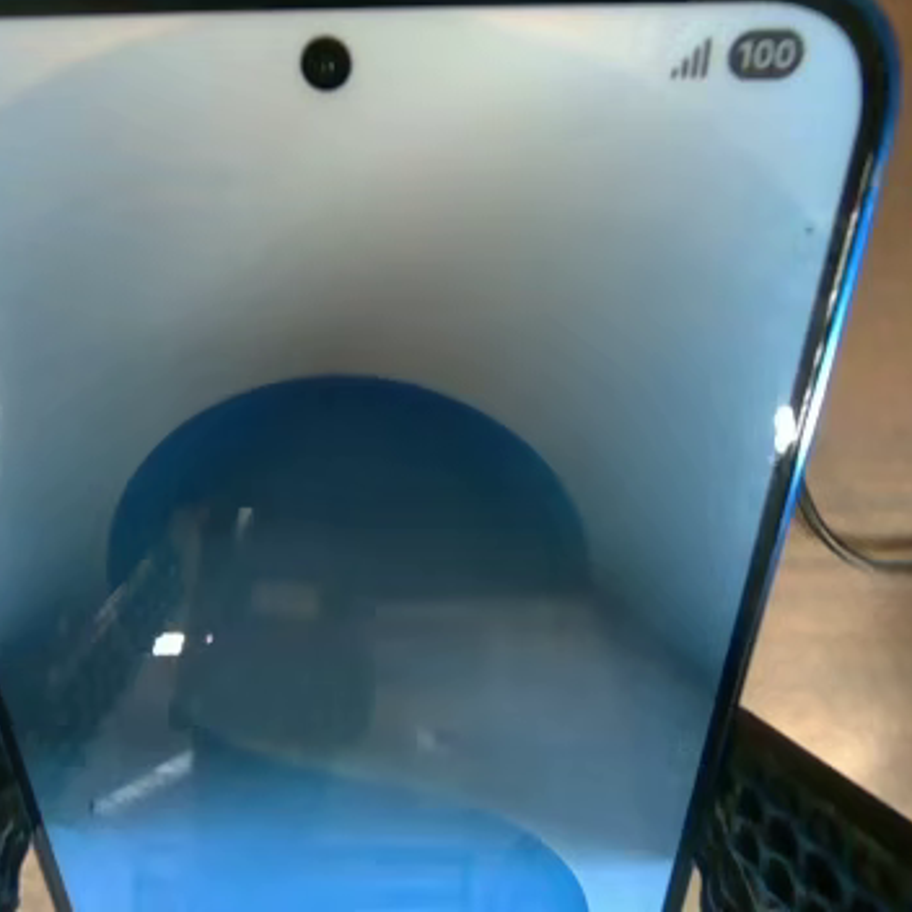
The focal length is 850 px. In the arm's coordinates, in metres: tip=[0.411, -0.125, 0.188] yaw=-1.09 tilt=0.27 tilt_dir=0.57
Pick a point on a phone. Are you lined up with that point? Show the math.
Phone: pixel (351, 268)
Going straight down, the gripper lands at: (368, 745)
Error right in the image ≈ -0.001 m
Error up in the image ≈ 0.052 m
Image right, in the arm's axes = (cos(yaw), sin(yaw)) = (cos(-1.09), sin(-1.09)) = (0.462, -0.887)
Image up, in the arm's axes = (-sin(yaw), cos(yaw)) = (0.887, 0.462)
Move = error right × image right + error up × image up = -0.001 × (0.462, -0.887) + 0.052 × (0.887, 0.462) = (0.046, 0.025) m
Goal = tip + move = (0.411, -0.125) + (0.046, 0.025) = (0.457, -0.100) m
Length of the move = √(0.046² + 0.025²) = 0.052 m
Lined up (within 0.02 m)? 0.052 ≥ 0.02, so no
